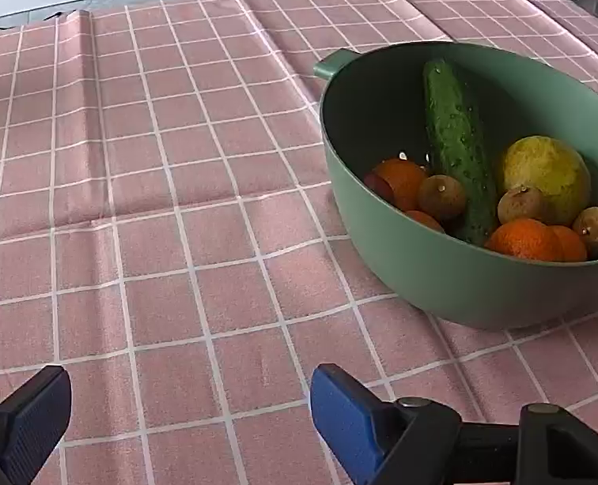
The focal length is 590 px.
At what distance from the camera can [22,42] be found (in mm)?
523

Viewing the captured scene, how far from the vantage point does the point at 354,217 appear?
10.98 inches

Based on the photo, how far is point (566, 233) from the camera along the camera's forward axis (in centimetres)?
29.5

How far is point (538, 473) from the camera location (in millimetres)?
73

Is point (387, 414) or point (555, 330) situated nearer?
point (387, 414)

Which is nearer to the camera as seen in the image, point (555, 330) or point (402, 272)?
point (402, 272)

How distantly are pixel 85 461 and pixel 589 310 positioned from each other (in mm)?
284

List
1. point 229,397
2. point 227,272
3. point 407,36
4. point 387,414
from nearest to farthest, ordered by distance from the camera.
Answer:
point 387,414, point 229,397, point 227,272, point 407,36

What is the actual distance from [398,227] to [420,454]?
171mm

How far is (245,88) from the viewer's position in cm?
46.3

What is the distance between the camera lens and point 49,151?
0.394m

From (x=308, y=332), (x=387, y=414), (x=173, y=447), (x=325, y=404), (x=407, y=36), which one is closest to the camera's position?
(x=387, y=414)

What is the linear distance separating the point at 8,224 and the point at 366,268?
219 mm

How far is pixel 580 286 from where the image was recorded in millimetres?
246

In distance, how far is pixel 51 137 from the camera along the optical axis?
40.7 cm

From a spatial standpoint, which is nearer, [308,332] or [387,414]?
[387,414]

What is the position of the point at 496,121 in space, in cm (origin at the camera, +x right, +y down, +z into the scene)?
(13.6, -8.0, 38.1)

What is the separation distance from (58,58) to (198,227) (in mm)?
273

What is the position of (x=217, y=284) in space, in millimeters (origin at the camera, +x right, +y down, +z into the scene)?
(-44, 23, 316)

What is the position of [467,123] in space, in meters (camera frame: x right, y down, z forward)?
(0.099, -0.067, 0.329)

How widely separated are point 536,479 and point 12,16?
1.826 m

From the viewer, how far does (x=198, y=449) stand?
0.249m

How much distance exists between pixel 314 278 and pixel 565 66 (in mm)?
389
